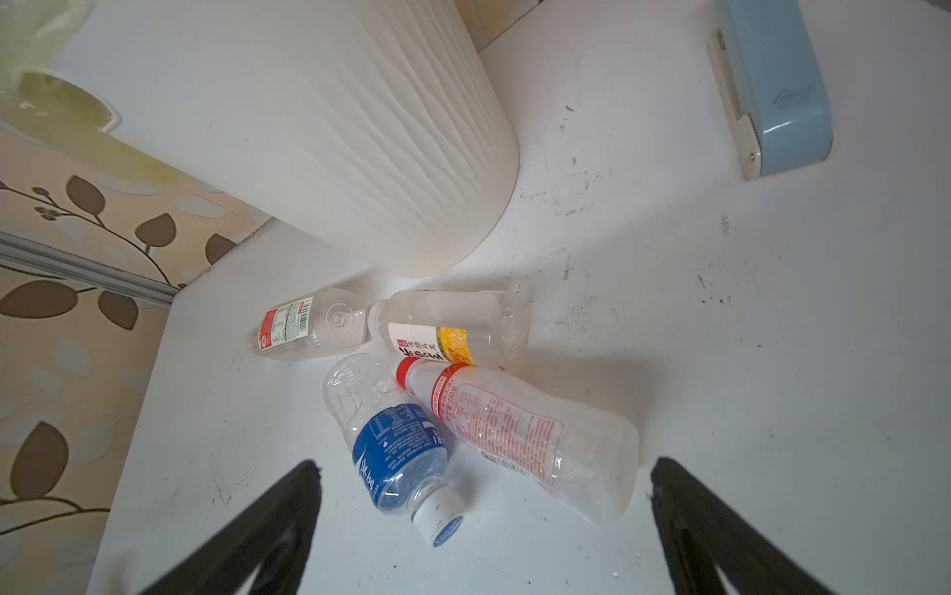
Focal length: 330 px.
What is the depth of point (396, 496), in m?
0.234
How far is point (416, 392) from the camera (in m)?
0.284
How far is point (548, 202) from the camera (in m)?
0.321
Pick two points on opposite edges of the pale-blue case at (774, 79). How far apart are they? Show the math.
Physical size ≈ 7.1 cm
Edge pixels: (720, 94), (818, 67)
Apparent size = √((818 − 720)² + (94 − 67)²) = 102 px
